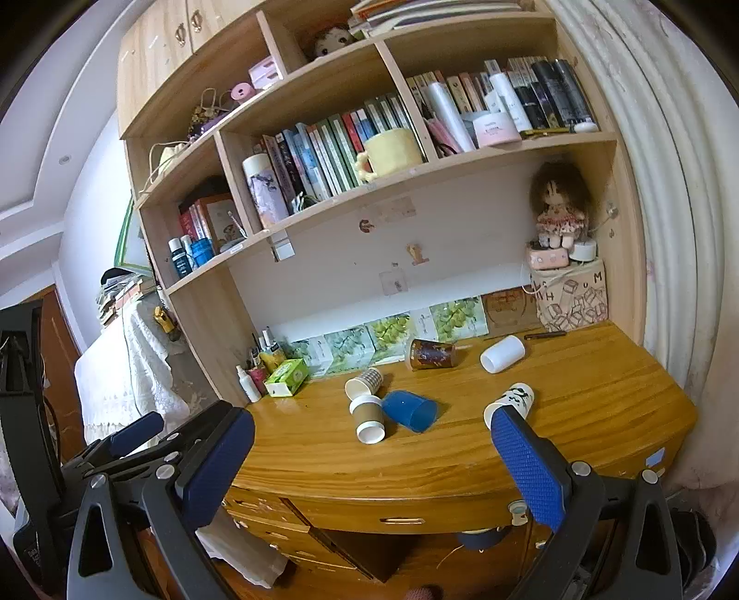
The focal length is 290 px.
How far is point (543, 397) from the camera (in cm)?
47.5
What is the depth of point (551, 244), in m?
0.606
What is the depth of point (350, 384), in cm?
67.3
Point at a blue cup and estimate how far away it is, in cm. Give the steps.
Pixel: (409, 411)
Edge pixels: (401, 425), (417, 394)
Apparent size = sqrt((417 - 401)^2 + (425 - 394)^2) = 35 px
Physical size: about 6.6 cm
Distance from the camera = focal length * physical size / apparent size = 290 * 6.6 / 35 = 54.7 cm
